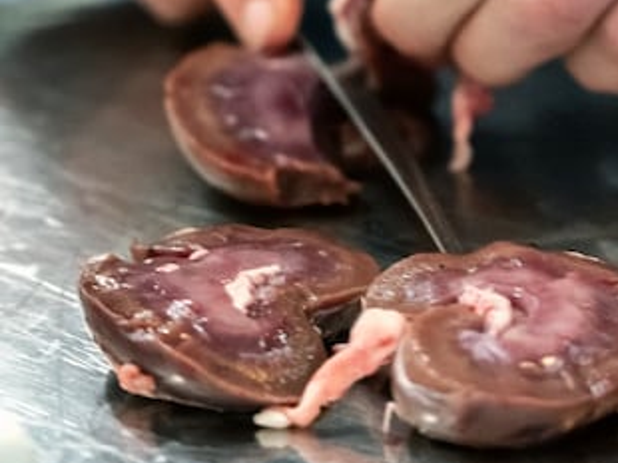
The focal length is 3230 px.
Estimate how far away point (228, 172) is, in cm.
74.4
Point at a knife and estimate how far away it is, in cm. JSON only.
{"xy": [371, 118], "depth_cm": 76.9}
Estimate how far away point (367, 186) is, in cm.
75.7
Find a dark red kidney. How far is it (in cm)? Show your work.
Position in the image: (222, 310)
Opposite edges: (90, 330), (361, 294)
Size in the image = sqrt((361 - 90)**2 + (330 - 294)**2) = 273 px
True size ~ 5.7 cm
Depth = focal length * true size / size in the image = 3230 * 5.7 / 273 = 67.4 cm
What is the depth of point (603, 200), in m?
0.747
